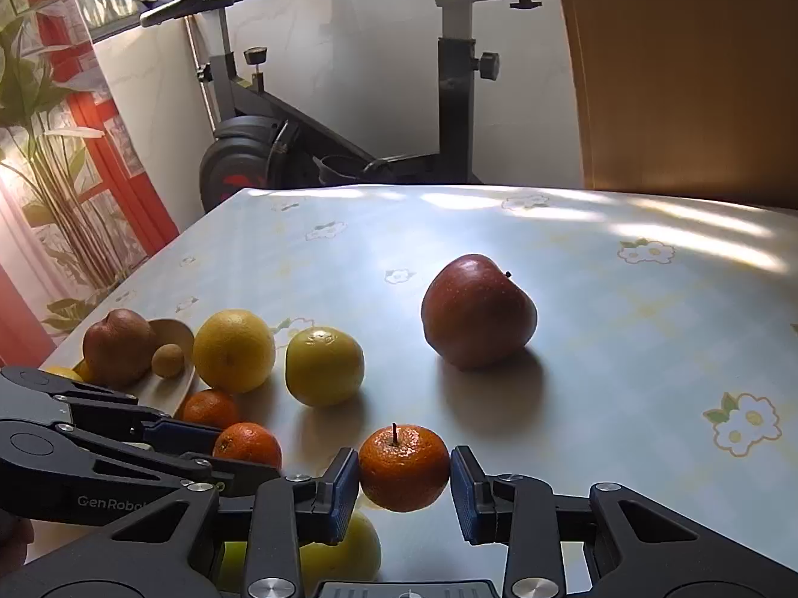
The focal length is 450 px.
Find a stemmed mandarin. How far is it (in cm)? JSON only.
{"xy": [404, 464], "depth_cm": 14.0}
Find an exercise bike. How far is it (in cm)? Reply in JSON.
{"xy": [305, 131], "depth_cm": 90.8}
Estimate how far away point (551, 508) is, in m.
0.083
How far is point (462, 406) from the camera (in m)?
0.243
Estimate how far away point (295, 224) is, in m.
0.490
